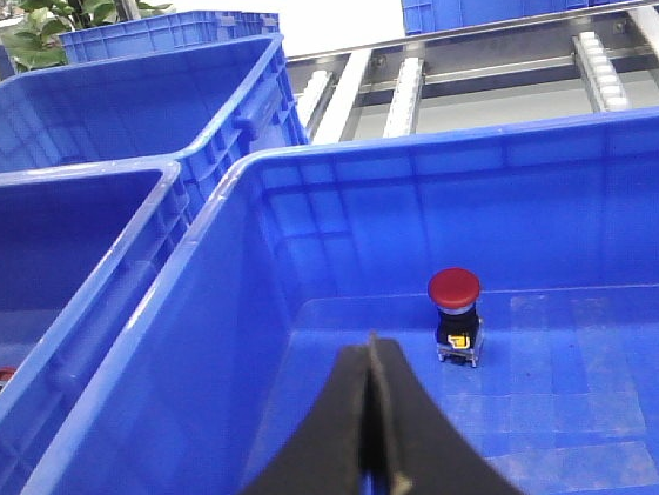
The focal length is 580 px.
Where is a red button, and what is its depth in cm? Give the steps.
Position in the image: (454, 287)
Opposite edges: (429, 288), (479, 288)
Size in the image = 479 - 429 = 50 px
Real size ≈ 3.7 cm
Distance from the camera = focal length * real size / size in the image = 580 * 3.7 / 50 = 42.9 cm
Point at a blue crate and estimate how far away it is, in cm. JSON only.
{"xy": [169, 32], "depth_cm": 151.3}
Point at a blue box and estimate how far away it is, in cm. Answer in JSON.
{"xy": [201, 106], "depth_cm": 82.2}
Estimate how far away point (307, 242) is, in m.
0.516
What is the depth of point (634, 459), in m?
0.381
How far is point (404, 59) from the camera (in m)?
1.087
